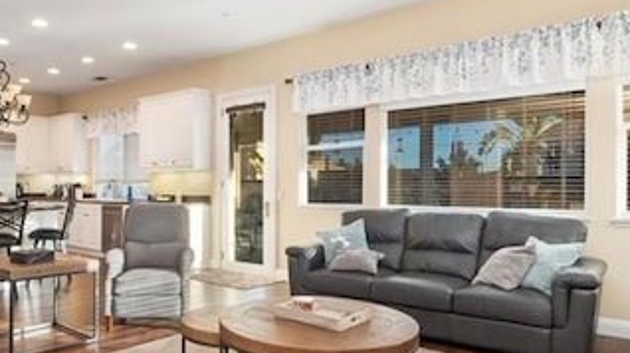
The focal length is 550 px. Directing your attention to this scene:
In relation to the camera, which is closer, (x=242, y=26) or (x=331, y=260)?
(x=331, y=260)

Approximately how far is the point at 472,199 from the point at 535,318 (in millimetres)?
1705

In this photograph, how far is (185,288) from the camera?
4.41 meters

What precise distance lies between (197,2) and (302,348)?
381cm

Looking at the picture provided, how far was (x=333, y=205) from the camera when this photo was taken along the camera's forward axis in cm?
607

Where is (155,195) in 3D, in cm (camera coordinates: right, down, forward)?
(-245, 29, 812)

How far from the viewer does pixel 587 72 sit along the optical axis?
14.9ft

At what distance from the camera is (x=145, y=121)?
7779 mm

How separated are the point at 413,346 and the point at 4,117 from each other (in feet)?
18.1

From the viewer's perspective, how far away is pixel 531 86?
4833 mm

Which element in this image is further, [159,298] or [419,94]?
[419,94]

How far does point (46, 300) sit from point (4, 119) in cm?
240

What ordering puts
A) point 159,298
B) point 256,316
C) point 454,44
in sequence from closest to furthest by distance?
1. point 256,316
2. point 159,298
3. point 454,44

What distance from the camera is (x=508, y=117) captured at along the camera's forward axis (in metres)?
5.08

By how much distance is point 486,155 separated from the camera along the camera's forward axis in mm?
5168

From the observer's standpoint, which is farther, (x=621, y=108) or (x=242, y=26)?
(x=242, y=26)

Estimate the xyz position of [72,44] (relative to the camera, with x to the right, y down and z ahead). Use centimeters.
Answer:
(-297, -161, 641)

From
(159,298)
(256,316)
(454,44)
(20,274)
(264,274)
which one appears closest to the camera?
(256,316)

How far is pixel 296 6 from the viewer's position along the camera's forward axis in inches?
212

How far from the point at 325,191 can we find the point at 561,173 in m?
2.34

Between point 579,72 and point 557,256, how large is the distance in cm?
153

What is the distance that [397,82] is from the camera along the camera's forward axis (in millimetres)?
5489

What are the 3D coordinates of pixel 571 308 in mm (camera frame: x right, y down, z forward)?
(1530, 808, 3601)
